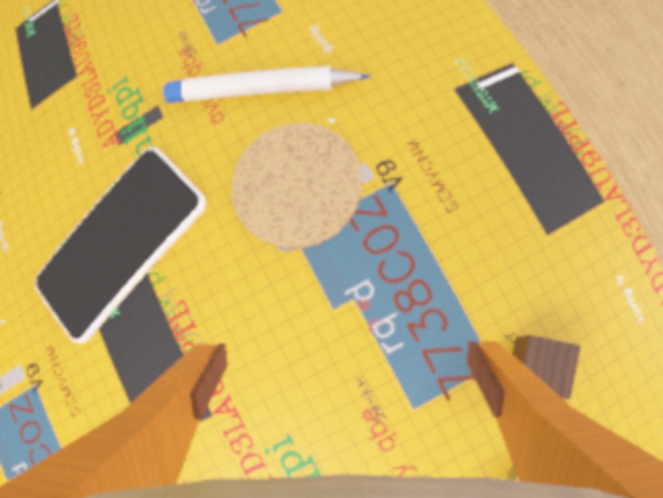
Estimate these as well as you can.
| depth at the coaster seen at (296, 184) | 32.0 cm |
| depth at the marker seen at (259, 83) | 32.7 cm |
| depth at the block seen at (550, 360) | 25.4 cm |
